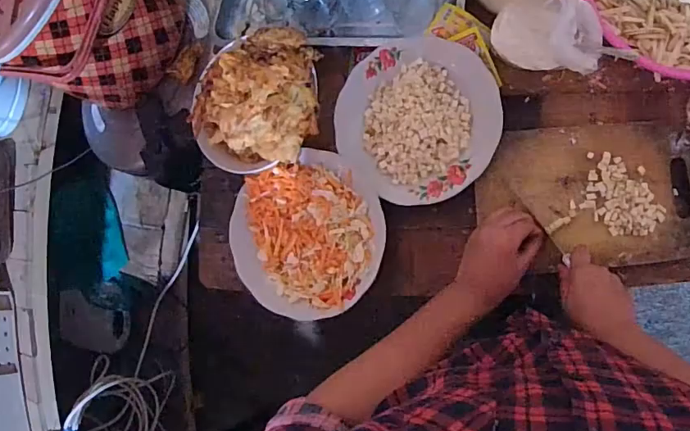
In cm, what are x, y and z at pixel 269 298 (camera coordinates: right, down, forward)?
(-10.0, 10.5, 64.2)

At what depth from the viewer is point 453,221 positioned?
24.38 inches

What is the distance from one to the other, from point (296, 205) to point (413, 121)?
18.1 centimetres

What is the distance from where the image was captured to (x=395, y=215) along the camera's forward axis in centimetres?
63.1

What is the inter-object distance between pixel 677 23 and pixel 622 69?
99 millimetres

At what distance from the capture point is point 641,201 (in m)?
0.53

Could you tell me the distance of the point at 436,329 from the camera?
501 mm

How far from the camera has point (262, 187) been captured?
25.95 inches

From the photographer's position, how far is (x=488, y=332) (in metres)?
0.47

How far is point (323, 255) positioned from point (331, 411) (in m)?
0.24

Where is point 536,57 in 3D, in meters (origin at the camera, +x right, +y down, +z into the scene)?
(0.213, -0.179, 0.522)

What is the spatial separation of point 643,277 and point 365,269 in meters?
0.34

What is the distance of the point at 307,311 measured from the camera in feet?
2.06

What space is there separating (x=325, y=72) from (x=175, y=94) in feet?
1.06

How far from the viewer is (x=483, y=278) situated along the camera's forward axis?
20.11 inches

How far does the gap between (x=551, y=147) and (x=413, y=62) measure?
8.12 inches

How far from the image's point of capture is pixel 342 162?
642 mm

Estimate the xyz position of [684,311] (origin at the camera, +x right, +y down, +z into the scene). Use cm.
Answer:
(92.5, 30.6, 117.7)
